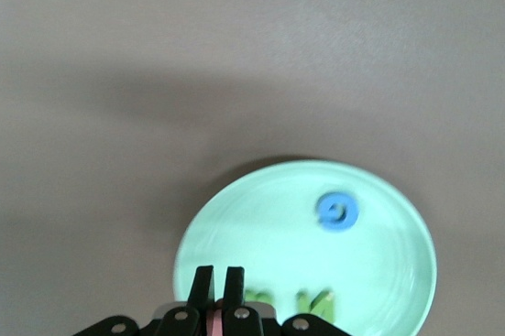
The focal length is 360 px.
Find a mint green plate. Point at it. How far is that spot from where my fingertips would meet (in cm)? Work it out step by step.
Where the fingertips would meet: at (219, 286), depth ≈ 16.4 cm
Mint green plate: at (260, 226), depth ≈ 28.3 cm
Ahead = object depth − fingertip depth = 28.3 − 16.4 = 11.9 cm
Right of the fingertips ≈ 2.5 cm
Down from the fingertips ≈ -0.4 cm
Distance = √(ahead² + right² + down²) = √(11.9² + 2.5² + (-0.4)²) = 12.2 cm
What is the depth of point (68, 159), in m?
0.280
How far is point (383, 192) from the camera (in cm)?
26.0
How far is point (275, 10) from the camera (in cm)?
24.6
